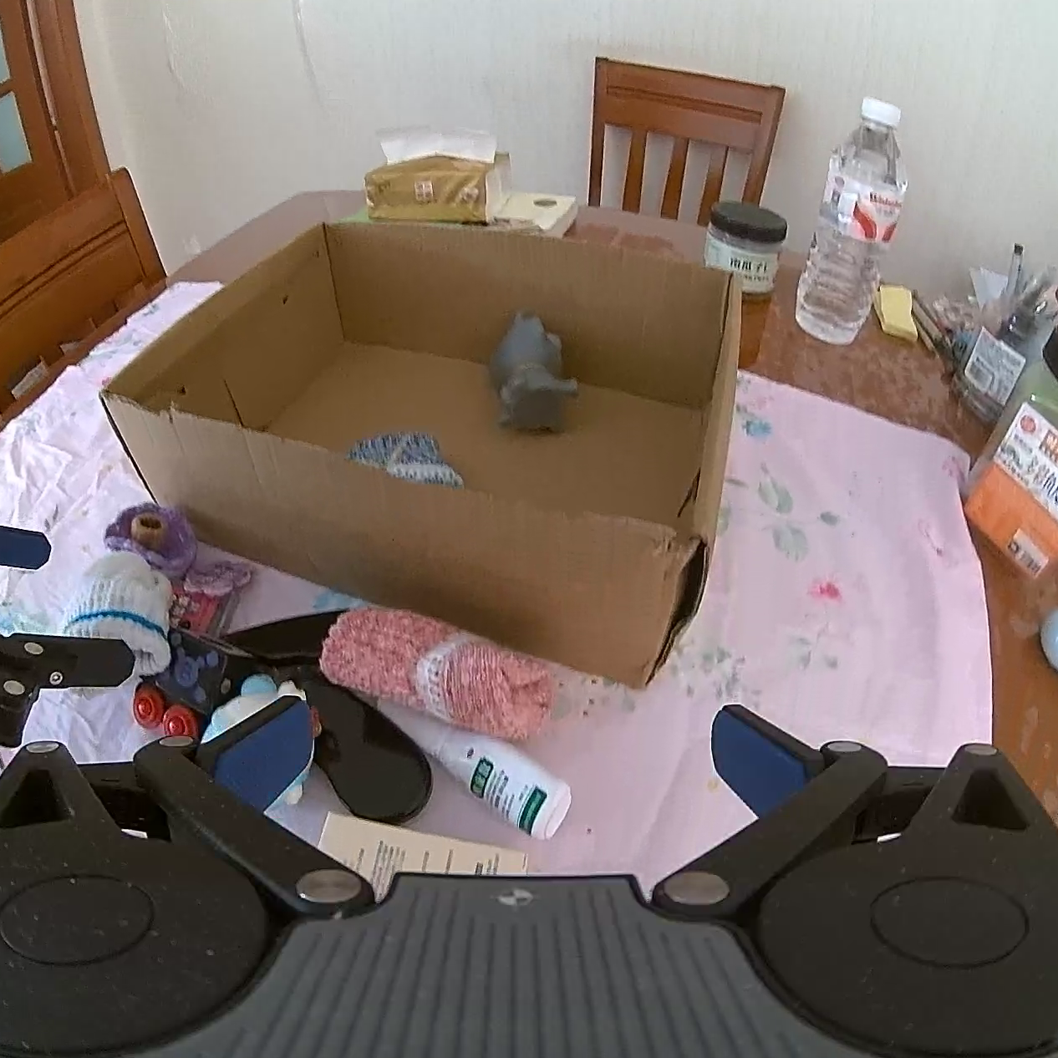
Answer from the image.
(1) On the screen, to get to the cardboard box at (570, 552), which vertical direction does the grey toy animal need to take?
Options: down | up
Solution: down
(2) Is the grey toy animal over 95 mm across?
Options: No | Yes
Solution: No
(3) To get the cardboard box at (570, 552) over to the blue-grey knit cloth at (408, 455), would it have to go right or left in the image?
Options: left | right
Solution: left
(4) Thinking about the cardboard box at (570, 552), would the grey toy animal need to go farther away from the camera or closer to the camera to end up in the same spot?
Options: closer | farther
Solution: closer
